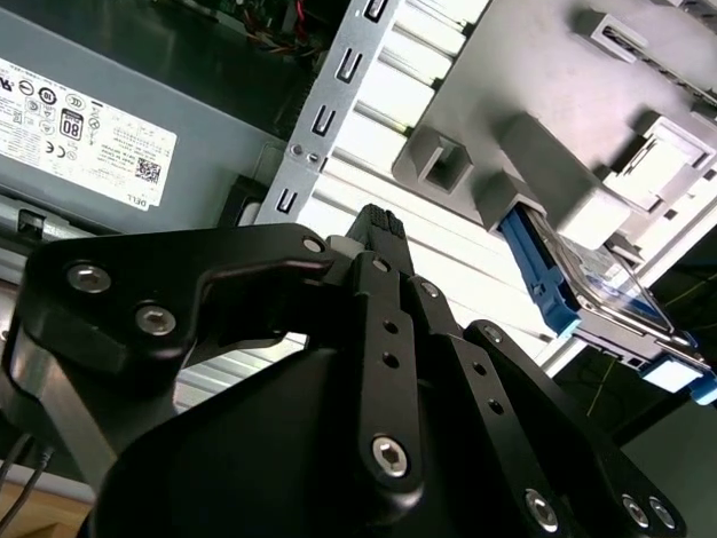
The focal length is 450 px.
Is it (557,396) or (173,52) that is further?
(173,52)

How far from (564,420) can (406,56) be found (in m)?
0.285

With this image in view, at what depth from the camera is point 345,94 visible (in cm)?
16.5

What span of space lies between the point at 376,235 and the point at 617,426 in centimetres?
200.7

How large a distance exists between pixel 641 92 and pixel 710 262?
4.325ft

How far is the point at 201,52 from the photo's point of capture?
0.231 metres

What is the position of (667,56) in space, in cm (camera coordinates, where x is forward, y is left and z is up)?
(30.5, -20.9, 14.4)

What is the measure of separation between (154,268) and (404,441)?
0.052m

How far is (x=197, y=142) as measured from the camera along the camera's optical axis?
0.192 metres

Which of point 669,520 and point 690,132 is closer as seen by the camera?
point 669,520

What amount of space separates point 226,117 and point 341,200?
0.651 ft

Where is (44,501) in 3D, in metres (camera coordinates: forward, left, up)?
(0.903, 0.636, -0.472)

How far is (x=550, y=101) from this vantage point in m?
0.325

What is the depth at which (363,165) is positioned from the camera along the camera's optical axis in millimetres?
362

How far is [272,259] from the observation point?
0.101m

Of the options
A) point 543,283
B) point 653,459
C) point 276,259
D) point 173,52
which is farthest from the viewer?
point 653,459

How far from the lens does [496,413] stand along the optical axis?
86 millimetres

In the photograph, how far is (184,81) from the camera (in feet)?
0.626

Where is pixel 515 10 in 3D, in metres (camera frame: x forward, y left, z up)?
(0.294, -0.103, 0.169)

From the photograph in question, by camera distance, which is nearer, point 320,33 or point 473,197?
point 320,33

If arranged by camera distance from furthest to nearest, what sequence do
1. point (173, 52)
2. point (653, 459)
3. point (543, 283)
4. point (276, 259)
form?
1. point (653, 459)
2. point (543, 283)
3. point (173, 52)
4. point (276, 259)

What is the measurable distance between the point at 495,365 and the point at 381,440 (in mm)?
55

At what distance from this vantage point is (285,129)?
201 mm
